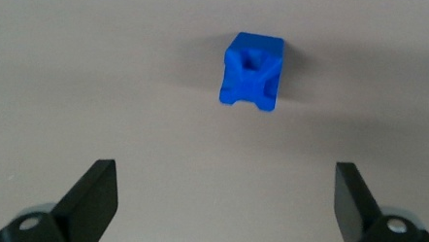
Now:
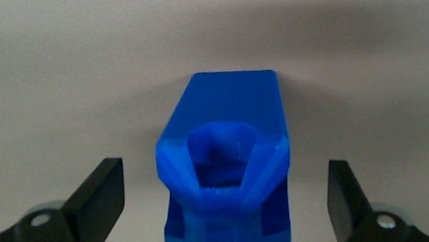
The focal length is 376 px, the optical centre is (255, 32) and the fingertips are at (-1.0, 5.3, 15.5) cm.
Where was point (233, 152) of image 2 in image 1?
[256, 63]
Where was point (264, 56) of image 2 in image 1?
[278, 30]
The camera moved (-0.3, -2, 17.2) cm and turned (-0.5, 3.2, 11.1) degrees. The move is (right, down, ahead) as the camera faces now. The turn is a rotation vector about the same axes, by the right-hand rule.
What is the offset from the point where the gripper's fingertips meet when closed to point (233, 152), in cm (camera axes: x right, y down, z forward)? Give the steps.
Match in image 1: (256, 63)
Lens distortion: small
With the camera's turn undone = (256, 63) rotated by (0.5, -3.2, -11.1) degrees = (241, 61)
Shift in y = 61 - 152 = -91 px
Pixels from centre = 61 - 32 = 29 px
Depth = (focal length · move down - pixels from centre · move ahead) / shift = (376 · (-2) - 29 · 17.2) / (-91) = (-752 - 498.8) / (-91) = -1250.8 / (-91) = 13.7 cm
Right of the camera = (x - centre x) · depth / focal length = (233 - 255) · 13.7 / 376 = -0.8 cm
Down from the camera = (y - centre y) · depth / focal length = (152 - 32) · 13.7 / 376 = 4.4 cm
From the fingertips = (right, down, depth) - fingertips = (-0.8, 4.4, 13.7) - (-1.0, 5.3, 15.5) = (0.2, -0.9, -1.8) cm
Is that point where the fingertips would close? maybe
